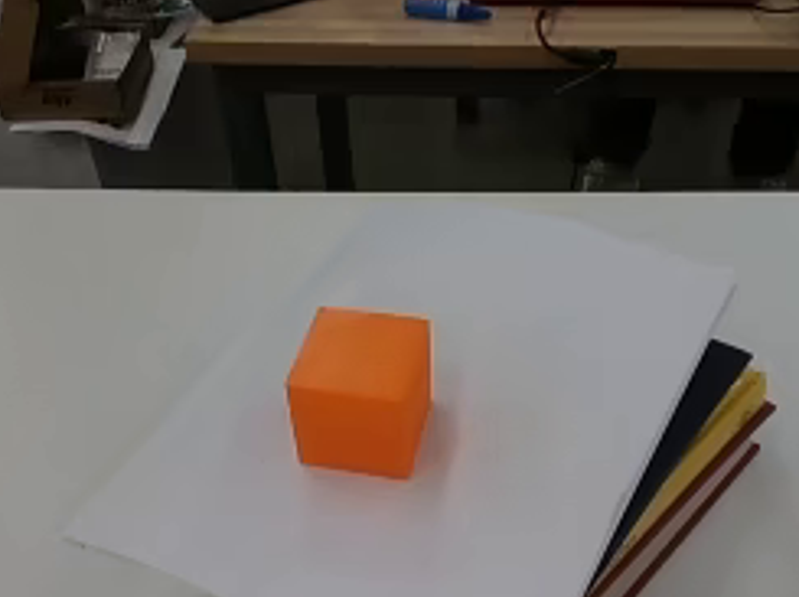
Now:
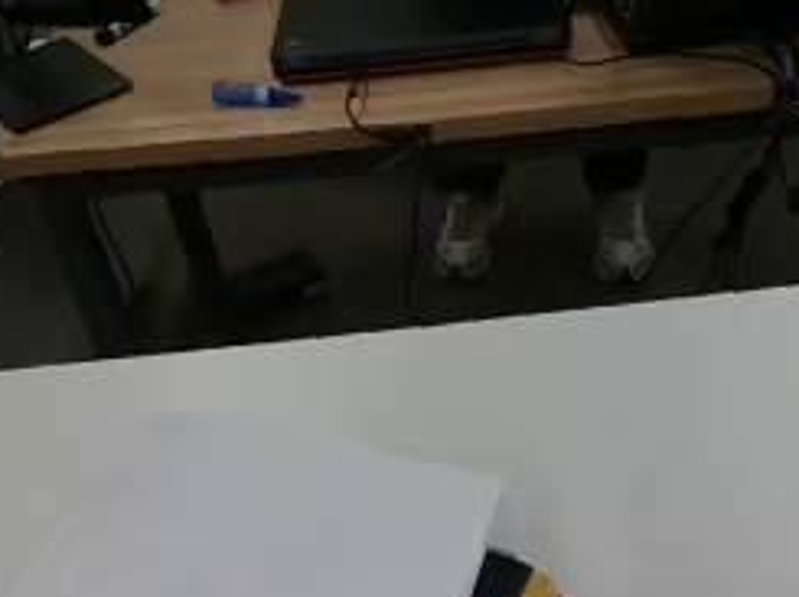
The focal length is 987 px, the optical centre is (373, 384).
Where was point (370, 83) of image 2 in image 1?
[559, 9]
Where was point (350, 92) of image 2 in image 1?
[540, 15]
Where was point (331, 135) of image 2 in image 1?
[514, 52]
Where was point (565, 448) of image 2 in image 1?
[762, 302]
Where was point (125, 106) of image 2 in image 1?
[319, 8]
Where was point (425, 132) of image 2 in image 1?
[608, 57]
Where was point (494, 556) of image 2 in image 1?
[716, 344]
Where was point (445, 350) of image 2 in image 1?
[644, 212]
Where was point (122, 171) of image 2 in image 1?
[307, 68]
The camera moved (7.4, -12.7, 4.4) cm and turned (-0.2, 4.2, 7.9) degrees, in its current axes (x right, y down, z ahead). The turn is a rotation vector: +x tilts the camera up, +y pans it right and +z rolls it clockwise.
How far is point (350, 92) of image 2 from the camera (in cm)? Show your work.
Match in image 1: (540, 15)
Lens distortion: small
Corrected for the turn = (540, 15) rotated by (0.2, -4.2, -7.9) degrees = (415, 0)
Parallax in y = 0 - 92 = -92 px
Pixels from centre = 0 - 384 = -384 px
Depth = (focal length * move down - pixels from centre * move ahead) / parallax = (987 * (-12.7) - (-384) * 4.4) / (-92) = (-12534.9 - (-1689.6)) / (-92) = -10845.3 / (-92) = 117.9 cm
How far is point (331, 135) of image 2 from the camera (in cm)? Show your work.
Match in image 1: (514, 52)
Lens distortion: small
Corrected for the turn = (514, 52) rotated by (0.2, -4.2, -7.9) degrees = (394, 39)
Parallax in y = 39 - 135 = -96 px
Pixels from centre = 39 - 384 = -345 px
Depth = (focal length * move down - pixels from centre * move ahead) / parallax = (987 * (-12.7) - (-345) * 4.4) / (-96) = (-12534.9 - (-1518)) / (-96) = -11016.9 / (-96) = 114.8 cm
